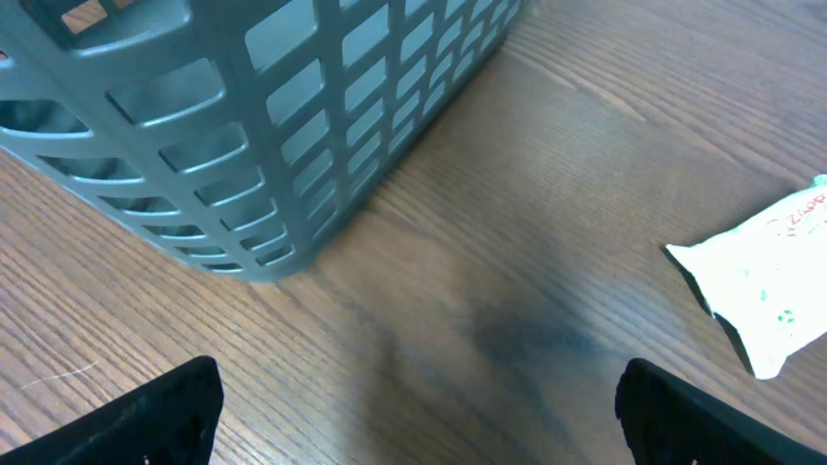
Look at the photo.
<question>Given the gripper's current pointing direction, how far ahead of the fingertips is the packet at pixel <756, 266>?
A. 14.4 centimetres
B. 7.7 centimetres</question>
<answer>A</answer>
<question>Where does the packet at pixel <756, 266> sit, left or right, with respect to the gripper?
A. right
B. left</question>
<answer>A</answer>
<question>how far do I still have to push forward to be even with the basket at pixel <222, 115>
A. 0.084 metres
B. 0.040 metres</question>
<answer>B</answer>
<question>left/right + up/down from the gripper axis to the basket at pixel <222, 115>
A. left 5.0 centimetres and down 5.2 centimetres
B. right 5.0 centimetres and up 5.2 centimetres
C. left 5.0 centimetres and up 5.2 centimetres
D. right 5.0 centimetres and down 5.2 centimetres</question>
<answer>C</answer>
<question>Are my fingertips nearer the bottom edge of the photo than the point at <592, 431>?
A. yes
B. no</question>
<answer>B</answer>
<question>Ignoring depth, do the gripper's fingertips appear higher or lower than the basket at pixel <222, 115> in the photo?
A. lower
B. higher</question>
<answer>A</answer>
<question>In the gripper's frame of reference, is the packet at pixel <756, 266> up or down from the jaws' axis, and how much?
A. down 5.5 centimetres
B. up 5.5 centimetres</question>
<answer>A</answer>
